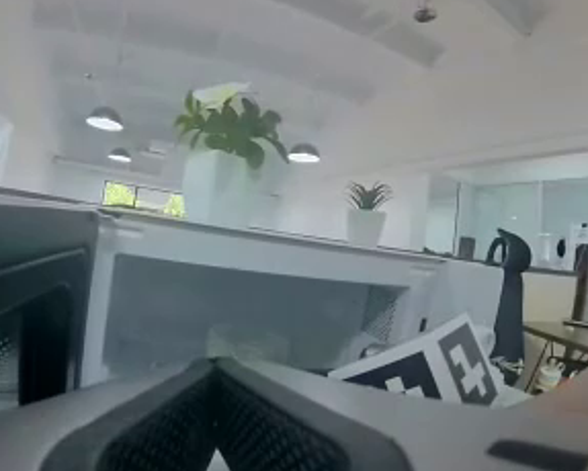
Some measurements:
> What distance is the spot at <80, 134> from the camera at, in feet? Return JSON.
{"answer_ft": 14.8}
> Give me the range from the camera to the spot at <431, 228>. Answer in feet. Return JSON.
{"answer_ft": 15.1}
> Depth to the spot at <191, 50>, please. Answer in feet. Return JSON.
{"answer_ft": 11.6}
